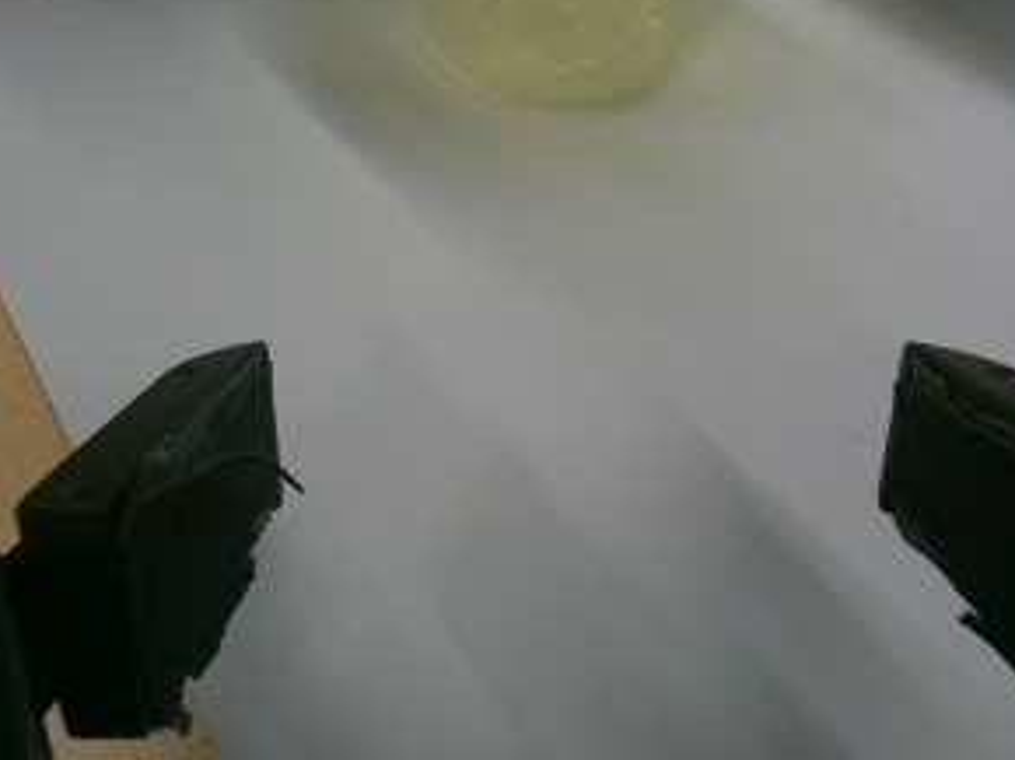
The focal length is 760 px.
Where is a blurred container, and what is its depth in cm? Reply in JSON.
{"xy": [568, 8], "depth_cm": 19.6}
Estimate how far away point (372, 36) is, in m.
0.195
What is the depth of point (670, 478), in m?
0.132
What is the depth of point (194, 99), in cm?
18.7
